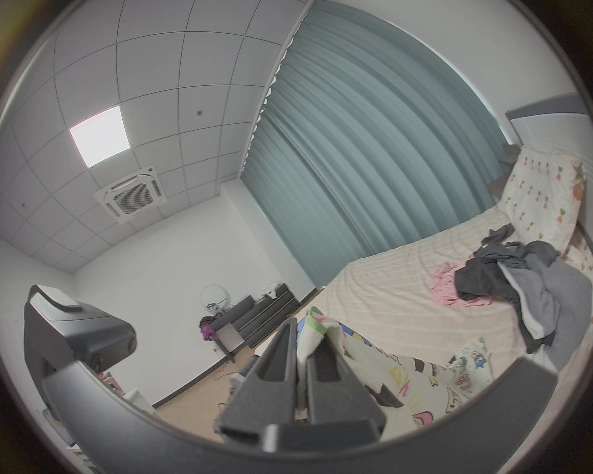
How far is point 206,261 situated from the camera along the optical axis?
2790 mm

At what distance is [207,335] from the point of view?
201.4 centimetres

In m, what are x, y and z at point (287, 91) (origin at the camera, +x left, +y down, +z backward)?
(0.104, -1.787, -1.541)

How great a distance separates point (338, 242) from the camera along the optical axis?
2.152 m

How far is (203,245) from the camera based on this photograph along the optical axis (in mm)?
2859

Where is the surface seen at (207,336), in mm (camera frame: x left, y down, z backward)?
(1353, 1519, -2011)

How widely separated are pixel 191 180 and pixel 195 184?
6.68 inches

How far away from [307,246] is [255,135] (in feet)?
6.801

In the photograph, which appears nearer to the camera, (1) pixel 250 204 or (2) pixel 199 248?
(2) pixel 199 248

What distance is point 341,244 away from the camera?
2133 mm

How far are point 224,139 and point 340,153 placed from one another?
179.2 centimetres

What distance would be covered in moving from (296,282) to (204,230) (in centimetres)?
210.0

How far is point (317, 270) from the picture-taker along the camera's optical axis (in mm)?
2830

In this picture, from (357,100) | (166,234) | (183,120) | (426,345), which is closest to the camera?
(426,345)

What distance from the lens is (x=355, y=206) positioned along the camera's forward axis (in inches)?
67.65

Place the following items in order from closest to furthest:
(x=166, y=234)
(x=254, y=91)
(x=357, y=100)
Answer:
(x=357, y=100), (x=254, y=91), (x=166, y=234)

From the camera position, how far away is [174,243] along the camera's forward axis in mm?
2626

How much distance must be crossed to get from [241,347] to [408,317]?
9.313 ft

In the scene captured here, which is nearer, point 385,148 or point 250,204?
point 385,148

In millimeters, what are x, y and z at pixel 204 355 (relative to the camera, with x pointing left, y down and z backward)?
(1617, 2081, -2184)

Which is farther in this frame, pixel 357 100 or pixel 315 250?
pixel 315 250

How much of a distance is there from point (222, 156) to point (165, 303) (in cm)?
278.2

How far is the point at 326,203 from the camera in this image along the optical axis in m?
1.992
